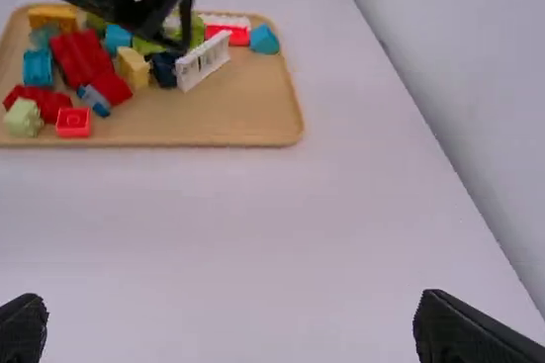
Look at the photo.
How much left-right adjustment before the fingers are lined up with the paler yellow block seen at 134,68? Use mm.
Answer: left by 119 millimetres
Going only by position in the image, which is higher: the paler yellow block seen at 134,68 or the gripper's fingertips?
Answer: the paler yellow block seen at 134,68
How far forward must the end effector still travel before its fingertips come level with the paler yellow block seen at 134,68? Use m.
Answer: 0.402 metres
